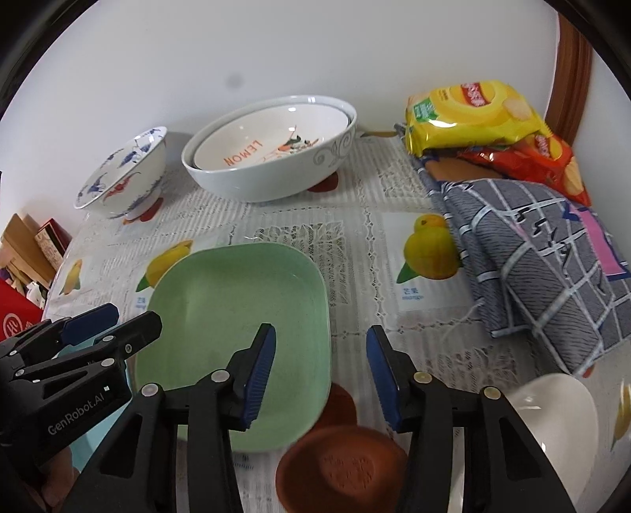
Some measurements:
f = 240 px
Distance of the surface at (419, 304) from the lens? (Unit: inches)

6.6 in

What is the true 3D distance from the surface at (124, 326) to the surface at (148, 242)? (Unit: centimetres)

18.4 cm

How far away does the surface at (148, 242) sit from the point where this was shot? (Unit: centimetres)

24.0 cm

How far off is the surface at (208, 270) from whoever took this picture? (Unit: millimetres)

185 mm

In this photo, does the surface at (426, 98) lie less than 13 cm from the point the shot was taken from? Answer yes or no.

no

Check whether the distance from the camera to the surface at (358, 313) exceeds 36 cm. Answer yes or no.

no

